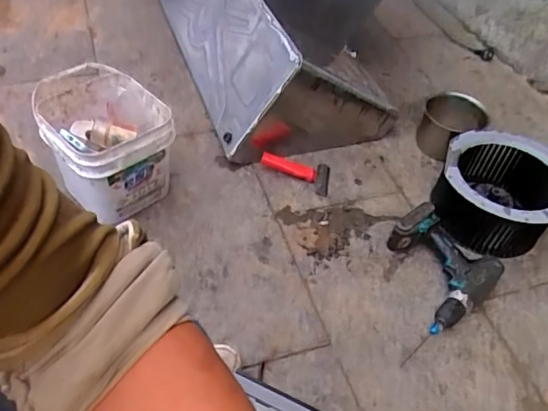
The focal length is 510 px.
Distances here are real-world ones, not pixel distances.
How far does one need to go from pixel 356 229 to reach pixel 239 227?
242mm

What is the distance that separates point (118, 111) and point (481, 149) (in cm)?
77.4

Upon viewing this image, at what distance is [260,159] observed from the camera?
1.137 meters

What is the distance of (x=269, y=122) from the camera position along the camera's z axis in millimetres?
1184

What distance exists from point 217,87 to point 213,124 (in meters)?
0.088

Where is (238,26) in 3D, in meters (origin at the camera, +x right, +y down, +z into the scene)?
(-0.088, -0.447, 1.263)

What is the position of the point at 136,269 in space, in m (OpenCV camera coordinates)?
(-0.078, 0.036, 0.286)

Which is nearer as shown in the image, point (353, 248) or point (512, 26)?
point (353, 248)

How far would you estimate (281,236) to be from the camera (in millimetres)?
1012

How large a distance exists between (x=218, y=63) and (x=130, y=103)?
32.6 cm

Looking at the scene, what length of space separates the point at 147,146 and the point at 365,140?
0.576 m

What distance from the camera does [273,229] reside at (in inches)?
40.20

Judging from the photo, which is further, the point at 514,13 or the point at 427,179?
the point at 514,13

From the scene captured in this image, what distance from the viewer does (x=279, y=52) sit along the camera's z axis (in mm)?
1061

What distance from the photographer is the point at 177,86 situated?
1355 mm

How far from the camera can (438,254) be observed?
1.020m

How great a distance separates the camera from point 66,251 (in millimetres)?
252

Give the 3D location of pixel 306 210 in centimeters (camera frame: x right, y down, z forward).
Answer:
(6.8, 1.0, 107.2)

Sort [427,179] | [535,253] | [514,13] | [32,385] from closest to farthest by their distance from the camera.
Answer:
[32,385] < [535,253] < [427,179] < [514,13]

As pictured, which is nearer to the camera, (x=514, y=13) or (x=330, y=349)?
(x=330, y=349)

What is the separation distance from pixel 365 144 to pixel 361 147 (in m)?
0.025

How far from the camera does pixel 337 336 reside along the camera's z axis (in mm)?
871

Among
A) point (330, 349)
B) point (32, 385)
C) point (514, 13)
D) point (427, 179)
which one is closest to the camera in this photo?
point (32, 385)
